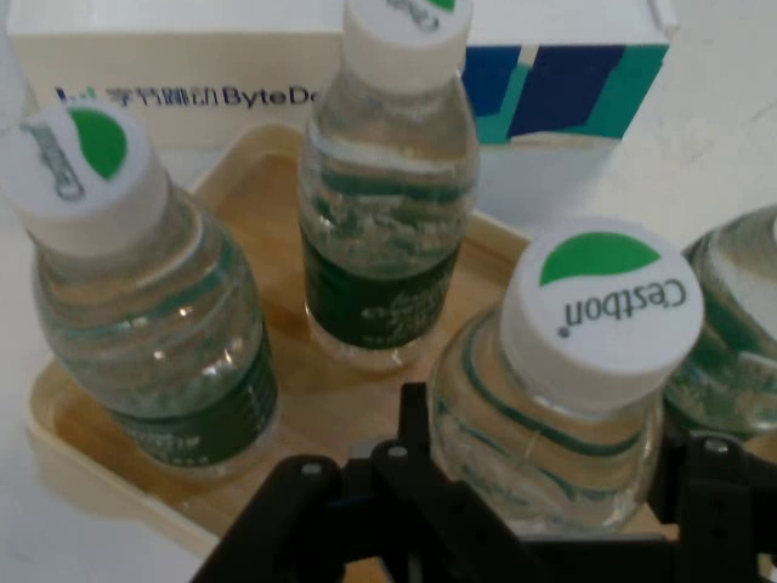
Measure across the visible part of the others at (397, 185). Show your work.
True span ≈ 5.7 cm
Edge pixels: (299, 185), (475, 185)
Span in pixels = 475 - 299 = 176 px
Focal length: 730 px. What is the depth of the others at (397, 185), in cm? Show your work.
Distance = focal length × true span / span in pixels = 730 × 5.7 / 176 = 23.6 cm
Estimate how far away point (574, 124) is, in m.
0.39
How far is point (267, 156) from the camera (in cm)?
38.2
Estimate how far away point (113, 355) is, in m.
0.20
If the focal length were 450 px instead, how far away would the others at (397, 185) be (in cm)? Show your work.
Distance = focal length × true span / span in pixels = 450 × 5.7 / 176 = 14.6 cm
